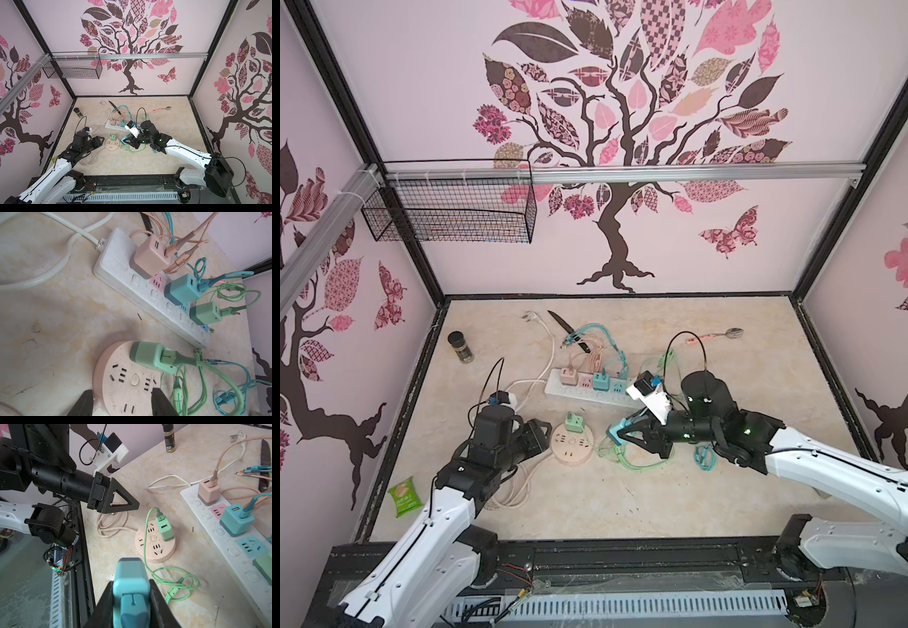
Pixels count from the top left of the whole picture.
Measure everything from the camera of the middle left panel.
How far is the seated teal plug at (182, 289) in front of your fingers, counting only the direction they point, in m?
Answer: 0.150 meters
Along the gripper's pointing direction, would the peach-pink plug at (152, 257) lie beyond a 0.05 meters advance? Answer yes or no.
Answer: Yes
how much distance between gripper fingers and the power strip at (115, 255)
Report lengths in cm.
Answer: 17.0 centimeters
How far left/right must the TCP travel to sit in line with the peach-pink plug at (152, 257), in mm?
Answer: Right: 42 millimeters
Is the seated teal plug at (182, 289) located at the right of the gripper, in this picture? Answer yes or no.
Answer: Yes
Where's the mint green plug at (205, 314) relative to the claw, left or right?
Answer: Right
